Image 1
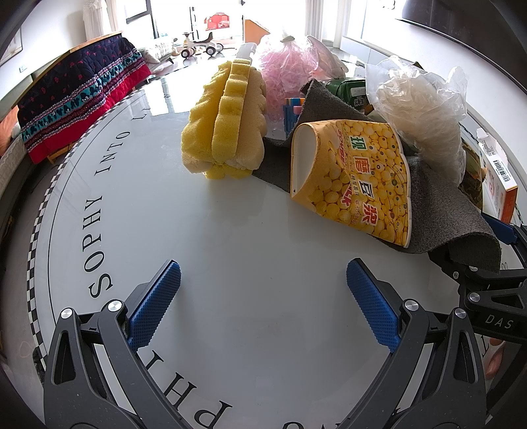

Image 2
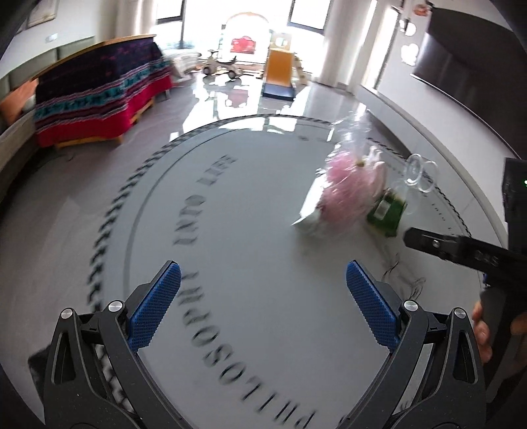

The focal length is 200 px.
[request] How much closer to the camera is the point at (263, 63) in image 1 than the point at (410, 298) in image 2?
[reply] 3.7cm.
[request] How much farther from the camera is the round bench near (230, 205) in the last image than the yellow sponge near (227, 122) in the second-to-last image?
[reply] 16.0cm.
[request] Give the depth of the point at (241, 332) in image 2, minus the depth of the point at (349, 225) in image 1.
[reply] 5.2cm.
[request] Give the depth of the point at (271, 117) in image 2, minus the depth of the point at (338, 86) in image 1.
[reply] 31.9cm.
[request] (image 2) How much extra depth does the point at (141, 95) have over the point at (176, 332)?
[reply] 93.6cm.
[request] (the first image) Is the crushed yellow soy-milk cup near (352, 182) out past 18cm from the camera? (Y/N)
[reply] N.
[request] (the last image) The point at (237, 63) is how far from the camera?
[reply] 235.5cm.
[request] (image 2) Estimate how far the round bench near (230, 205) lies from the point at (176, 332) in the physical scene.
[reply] 17.5cm.
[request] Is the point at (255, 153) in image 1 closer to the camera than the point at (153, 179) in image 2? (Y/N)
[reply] Y.
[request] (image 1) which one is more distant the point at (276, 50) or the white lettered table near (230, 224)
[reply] The point at (276, 50).
